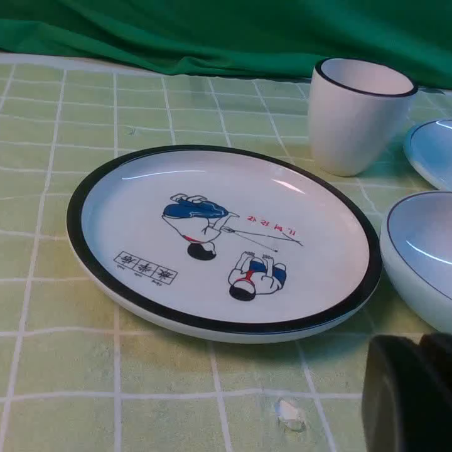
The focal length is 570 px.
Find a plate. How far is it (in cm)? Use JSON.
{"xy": [223, 243], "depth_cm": 35.2}
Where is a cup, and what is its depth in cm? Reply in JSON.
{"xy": [360, 91], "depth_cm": 39.5}
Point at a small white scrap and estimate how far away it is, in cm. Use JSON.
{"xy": [287, 412], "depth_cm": 26.3}
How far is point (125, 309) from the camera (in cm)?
30.1
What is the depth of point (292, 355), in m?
0.291
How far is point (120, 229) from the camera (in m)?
0.346
